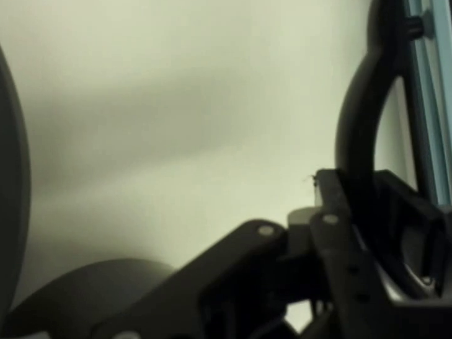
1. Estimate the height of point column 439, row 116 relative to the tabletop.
3.8 centimeters
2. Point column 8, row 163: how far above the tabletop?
3.3 centimeters
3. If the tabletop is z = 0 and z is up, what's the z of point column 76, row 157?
0.0 centimeters
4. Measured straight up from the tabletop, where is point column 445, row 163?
3.8 centimeters
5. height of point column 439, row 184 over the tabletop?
3.3 centimeters
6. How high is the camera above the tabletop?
21.2 centimeters
